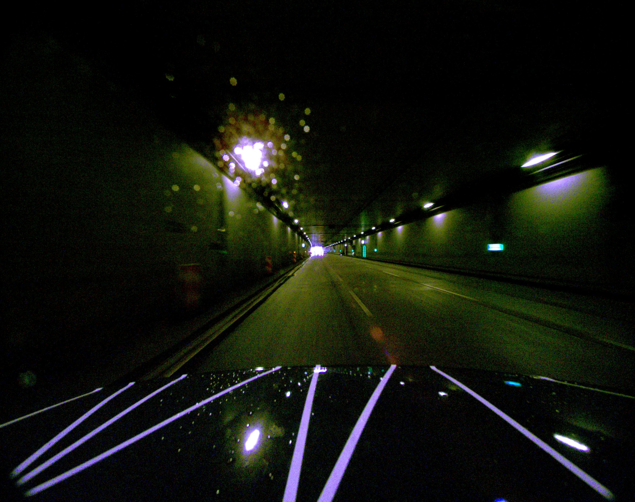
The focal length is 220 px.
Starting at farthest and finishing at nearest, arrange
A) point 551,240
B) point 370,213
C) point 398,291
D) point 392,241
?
1. point 392,241
2. point 370,213
3. point 551,240
4. point 398,291

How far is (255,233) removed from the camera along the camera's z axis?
11.5 meters

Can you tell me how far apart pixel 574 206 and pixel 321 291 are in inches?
383

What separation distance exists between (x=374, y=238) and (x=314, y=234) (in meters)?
14.4

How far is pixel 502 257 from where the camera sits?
446 inches

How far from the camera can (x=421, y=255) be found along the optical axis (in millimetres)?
20337

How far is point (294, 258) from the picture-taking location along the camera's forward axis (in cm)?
2779

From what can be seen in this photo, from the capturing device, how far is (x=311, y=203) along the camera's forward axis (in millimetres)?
16307

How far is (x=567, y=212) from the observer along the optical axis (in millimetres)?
8271

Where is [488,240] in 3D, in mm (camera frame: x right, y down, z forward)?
(9300, -700, 12238)

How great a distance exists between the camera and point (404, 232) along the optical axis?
79.7ft

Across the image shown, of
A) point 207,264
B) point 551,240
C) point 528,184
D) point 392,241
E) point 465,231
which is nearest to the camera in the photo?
point 207,264

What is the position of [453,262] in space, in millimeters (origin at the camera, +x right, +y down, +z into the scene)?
(9359, 619, 15466)

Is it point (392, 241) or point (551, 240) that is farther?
point (392, 241)

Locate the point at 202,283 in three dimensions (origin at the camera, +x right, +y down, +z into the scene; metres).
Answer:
(-3.24, 0.84, 6.21)

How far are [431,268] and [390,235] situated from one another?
14.7 metres

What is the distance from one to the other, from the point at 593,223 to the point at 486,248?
4.96m

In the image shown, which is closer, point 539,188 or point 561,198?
point 561,198

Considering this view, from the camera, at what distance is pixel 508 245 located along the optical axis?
10.9 metres

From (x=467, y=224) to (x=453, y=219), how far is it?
4.89 feet

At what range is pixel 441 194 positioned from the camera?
49.8 ft

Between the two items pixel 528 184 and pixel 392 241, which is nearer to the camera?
pixel 528 184

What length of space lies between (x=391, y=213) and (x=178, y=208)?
2093cm
